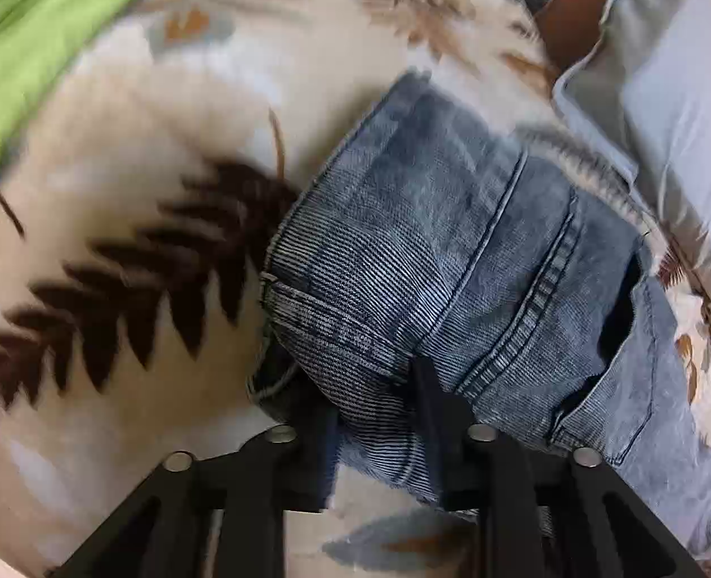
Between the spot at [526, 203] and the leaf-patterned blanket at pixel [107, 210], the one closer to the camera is the leaf-patterned blanket at pixel [107, 210].
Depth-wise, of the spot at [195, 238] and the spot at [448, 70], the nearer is the spot at [195, 238].
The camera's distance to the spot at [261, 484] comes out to 2.3 inches.
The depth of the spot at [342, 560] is 3.6 inches.
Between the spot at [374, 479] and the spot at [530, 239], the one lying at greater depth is the spot at [530, 239].
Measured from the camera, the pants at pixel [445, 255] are 4.4 inches away.
